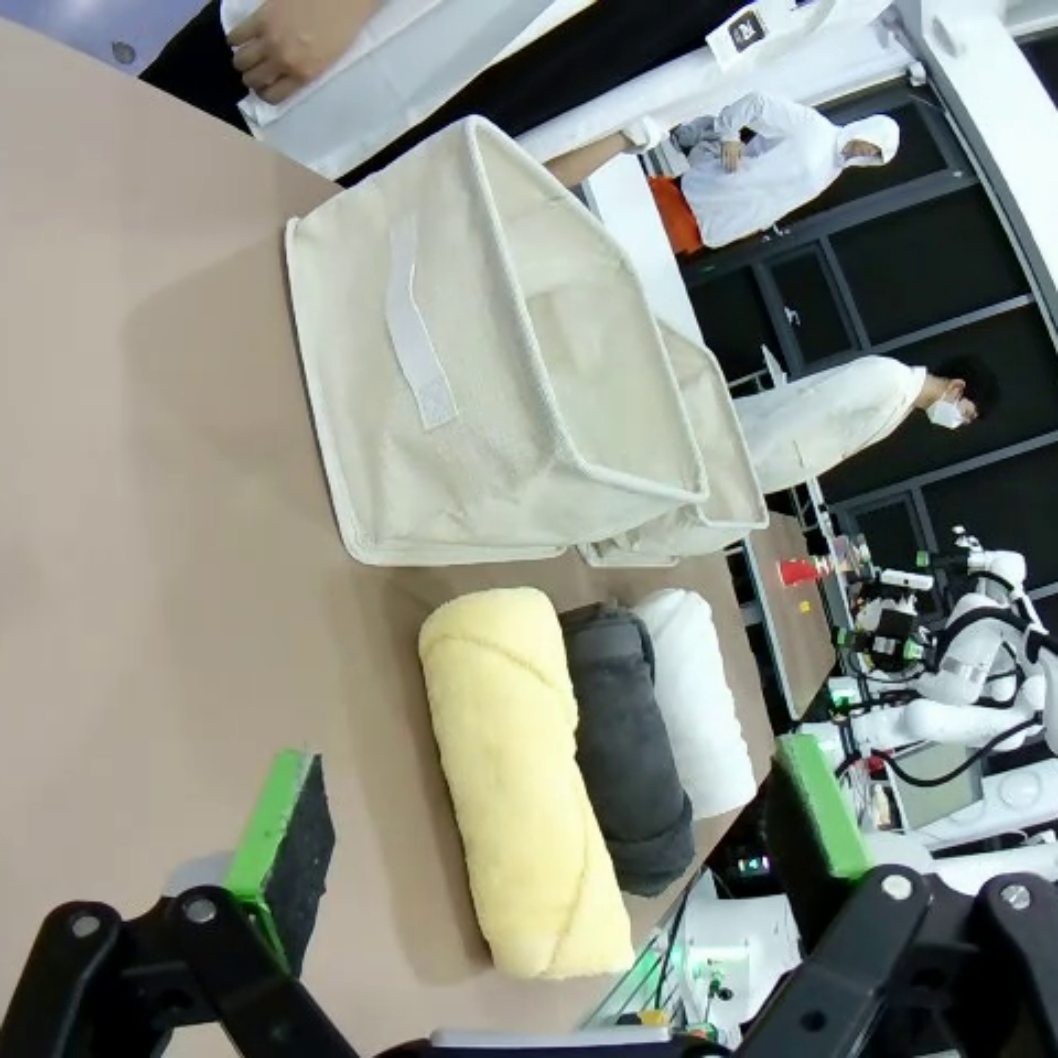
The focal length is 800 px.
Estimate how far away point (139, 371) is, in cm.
32.0
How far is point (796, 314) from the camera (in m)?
4.100
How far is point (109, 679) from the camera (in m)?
0.266
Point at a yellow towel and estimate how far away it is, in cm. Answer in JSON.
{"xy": [545, 891], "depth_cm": 38.5}
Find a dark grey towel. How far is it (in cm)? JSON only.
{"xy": [622, 743], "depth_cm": 52.7}
